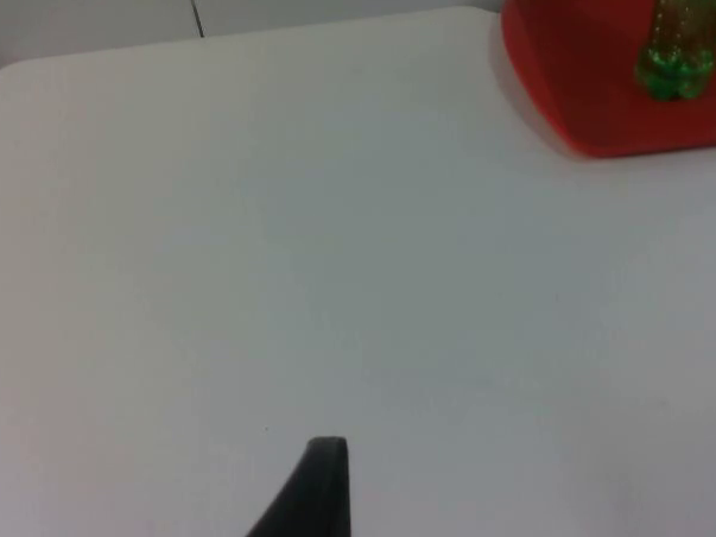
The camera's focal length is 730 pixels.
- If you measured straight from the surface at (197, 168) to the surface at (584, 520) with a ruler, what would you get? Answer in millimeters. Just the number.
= 404
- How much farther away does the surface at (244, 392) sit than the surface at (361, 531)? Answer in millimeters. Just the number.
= 64
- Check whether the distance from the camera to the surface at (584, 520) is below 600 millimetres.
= Yes
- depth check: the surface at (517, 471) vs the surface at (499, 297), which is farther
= surface at (499, 297)
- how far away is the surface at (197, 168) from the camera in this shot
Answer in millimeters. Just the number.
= 614
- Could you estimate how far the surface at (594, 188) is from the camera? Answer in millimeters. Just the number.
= 564
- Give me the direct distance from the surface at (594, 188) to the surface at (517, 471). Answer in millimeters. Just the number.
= 249
